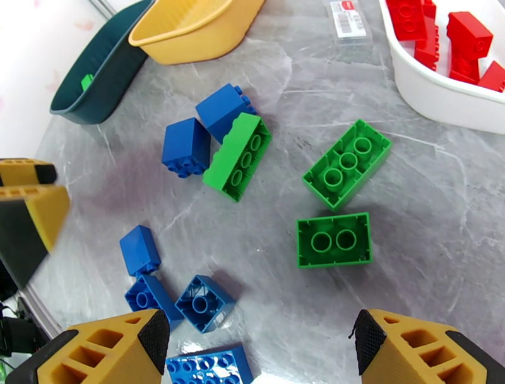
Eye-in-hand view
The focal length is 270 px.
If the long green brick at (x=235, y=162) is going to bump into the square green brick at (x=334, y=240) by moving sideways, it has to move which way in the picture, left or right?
Right.
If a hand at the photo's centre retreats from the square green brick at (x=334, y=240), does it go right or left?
Left.
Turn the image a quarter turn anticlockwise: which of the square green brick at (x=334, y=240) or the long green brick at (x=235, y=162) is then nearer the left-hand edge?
The long green brick.
